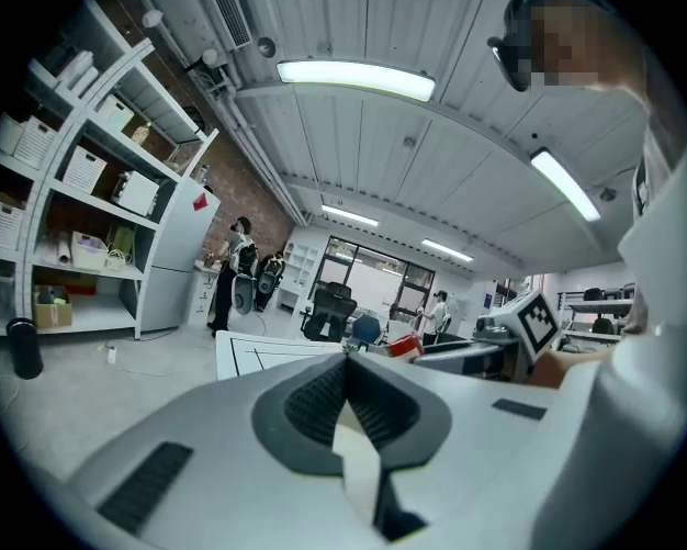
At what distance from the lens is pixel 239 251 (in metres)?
1.69

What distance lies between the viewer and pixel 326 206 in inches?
122.82

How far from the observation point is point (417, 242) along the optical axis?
3907mm

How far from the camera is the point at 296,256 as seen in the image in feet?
13.69

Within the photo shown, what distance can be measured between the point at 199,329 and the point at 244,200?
7.011ft

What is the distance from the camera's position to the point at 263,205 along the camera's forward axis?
3.03m

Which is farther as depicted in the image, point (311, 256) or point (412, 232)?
point (311, 256)

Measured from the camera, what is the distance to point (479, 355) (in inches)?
5.41

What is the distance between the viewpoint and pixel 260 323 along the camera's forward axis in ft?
8.73

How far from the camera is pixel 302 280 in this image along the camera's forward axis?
4.12m

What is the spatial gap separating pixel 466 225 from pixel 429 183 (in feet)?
3.94

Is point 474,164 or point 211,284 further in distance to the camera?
point 211,284

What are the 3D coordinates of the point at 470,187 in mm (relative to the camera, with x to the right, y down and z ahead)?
(1700, -1180, 1745)

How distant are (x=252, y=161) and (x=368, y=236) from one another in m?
3.08

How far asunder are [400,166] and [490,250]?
2577mm

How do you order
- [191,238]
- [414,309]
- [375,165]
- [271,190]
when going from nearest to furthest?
[191,238] < [375,165] < [271,190] < [414,309]

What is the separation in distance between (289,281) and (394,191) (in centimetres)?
316.7

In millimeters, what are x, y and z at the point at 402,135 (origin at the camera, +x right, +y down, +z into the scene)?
(659, -1573, 1479)

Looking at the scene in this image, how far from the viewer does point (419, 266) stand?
13.857ft

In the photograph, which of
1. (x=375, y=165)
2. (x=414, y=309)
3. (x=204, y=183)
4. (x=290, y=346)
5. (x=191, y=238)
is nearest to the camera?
(x=290, y=346)

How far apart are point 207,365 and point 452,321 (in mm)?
5195

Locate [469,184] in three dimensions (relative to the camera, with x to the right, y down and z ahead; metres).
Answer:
(1.666, -1.196, 1.723)

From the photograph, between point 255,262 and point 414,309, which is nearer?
point 255,262
